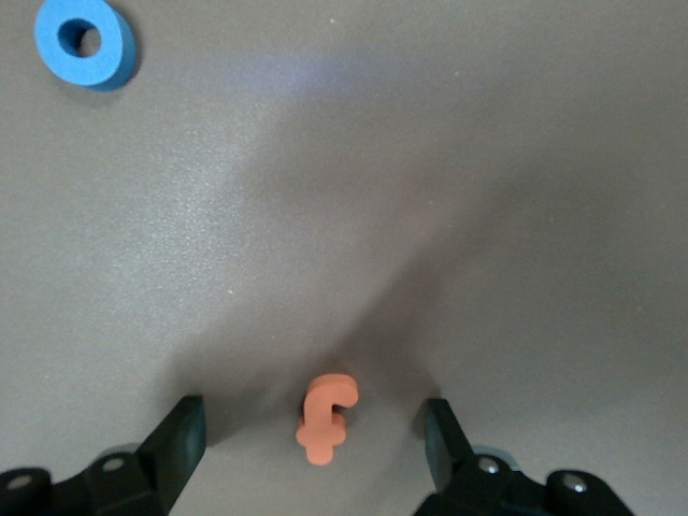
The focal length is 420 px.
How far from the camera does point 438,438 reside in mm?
129

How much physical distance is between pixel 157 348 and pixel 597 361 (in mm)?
154

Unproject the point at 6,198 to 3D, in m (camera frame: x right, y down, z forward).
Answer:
(-0.111, -0.020, 0.135)

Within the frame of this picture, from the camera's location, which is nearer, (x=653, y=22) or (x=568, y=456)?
(x=653, y=22)

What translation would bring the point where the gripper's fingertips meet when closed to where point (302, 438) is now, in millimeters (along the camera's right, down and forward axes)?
(-4, 0, -24)

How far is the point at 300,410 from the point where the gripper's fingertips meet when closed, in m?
0.02

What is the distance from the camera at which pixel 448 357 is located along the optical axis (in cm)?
14.5

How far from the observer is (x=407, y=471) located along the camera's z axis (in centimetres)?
15.2

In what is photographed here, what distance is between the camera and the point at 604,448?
151 millimetres

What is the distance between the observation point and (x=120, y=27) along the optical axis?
0.392 feet

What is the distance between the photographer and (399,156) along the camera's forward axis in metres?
0.13

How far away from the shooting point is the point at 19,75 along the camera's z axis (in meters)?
0.13

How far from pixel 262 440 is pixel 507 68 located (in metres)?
0.15

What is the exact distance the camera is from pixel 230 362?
14.5cm

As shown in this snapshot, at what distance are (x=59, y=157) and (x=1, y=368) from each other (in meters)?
0.08

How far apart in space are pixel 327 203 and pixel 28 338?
0.374ft

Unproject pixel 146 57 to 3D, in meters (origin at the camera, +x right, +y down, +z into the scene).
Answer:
(-0.062, -0.063, 0.127)

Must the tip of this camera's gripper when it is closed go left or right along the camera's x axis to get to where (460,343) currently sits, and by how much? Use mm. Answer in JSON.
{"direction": "right", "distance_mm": 50}

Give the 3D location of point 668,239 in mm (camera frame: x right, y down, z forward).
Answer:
(107, -7, 138)

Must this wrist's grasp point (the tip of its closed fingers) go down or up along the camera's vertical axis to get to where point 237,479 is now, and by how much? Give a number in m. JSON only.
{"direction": "down", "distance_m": 0.022}

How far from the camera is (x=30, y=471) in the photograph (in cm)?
10.4

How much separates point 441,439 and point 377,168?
0.09 metres

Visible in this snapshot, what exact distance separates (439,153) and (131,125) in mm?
98
